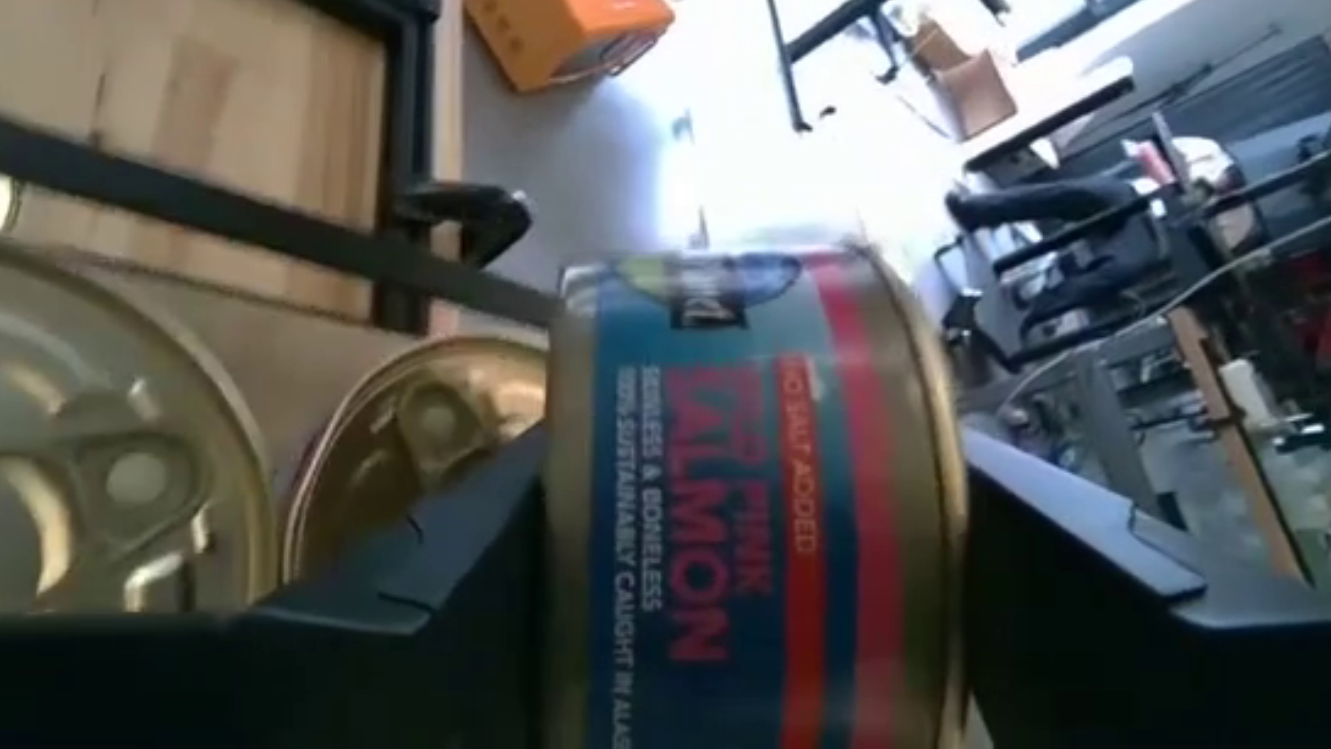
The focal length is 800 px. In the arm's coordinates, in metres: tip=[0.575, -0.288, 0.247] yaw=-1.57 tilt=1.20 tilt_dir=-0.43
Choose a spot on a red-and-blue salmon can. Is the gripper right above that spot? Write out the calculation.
Red-and-blue salmon can: pixel (752, 507)
Where the gripper would land: (135, 698)
Offset right in the image: about -0.019 m (as if seen from straight overhead; perspective puts the point's pixel right of the landing spot)
Offset up in the image: about -0.019 m (as if seen from straight overhead; perspective puts the point's pixel above the landing spot)
Image right, in the arm's axes = (cos(yaw), sin(yaw)) = (cos(-1.57), sin(-1.57)) = (0.001, -1.000)
Image up, in the arm's axes = (-sin(yaw), cos(yaw)) = (1.000, 0.001)
Move = offset right * image right + offset up * image up = -0.019 * (0.001, -1.000) + (-0.019) * (1.000, 0.001) = (-0.019, 0.019) m
Goal = tip + move = (0.575, -0.288) + (-0.019, 0.019) = (0.556, -0.269) m
Length of the move = sqrt((-0.019)^2 + 0.019^2) = 0.027 m
Lined up (within 0.02 m)? 0.027 >= 0.02, so no
